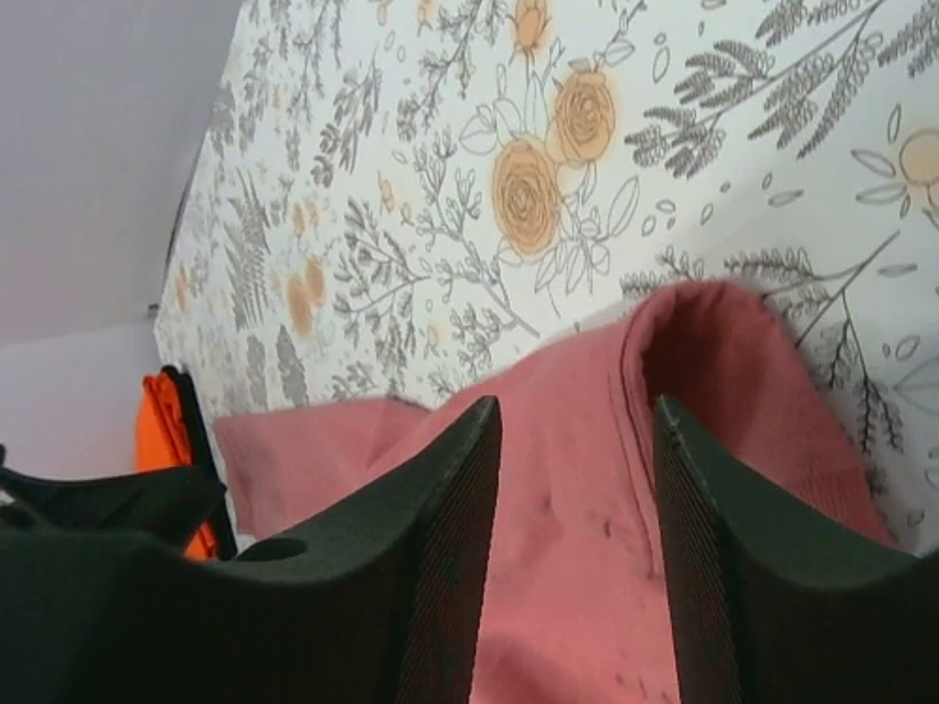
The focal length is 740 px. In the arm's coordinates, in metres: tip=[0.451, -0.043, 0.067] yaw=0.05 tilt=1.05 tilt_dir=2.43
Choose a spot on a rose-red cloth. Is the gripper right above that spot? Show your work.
Rose-red cloth: pixel (574, 680)
Spot straight below the gripper: (724, 371)
Error right in the picture ≈ -0.068 m
Error up in the picture ≈ -0.134 m
Picture right, in the arm's axes = (cos(yaw), sin(yaw)) = (cos(0.05), sin(0.05)) = (0.999, 0.050)
Picture up, in the arm's axes = (-sin(yaw), cos(yaw)) = (-0.050, 0.999)
Move = error right × picture right + error up × picture up = -0.068 × (0.999, 0.050) + (-0.134) × (-0.050, 0.999) = (-0.061, -0.137) m
New position = tip + move = (0.451, -0.043) + (-0.061, -0.137) = (0.390, -0.180) m
Length of the move = √((-0.061)² + (-0.137)²) = 0.150 m
Lined up (within 0.02 m)? 0.150 ≥ 0.02, so no
